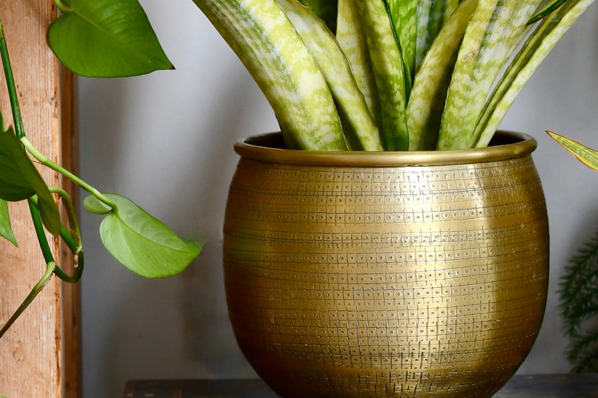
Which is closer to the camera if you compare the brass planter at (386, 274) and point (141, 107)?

brass planter at (386, 274)

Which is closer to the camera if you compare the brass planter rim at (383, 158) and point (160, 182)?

brass planter rim at (383, 158)

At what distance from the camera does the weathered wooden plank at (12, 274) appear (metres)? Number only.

1.432

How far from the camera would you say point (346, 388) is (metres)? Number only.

1.431

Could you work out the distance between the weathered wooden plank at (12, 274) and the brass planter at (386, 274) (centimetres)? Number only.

24.5

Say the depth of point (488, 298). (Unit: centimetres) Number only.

143.4

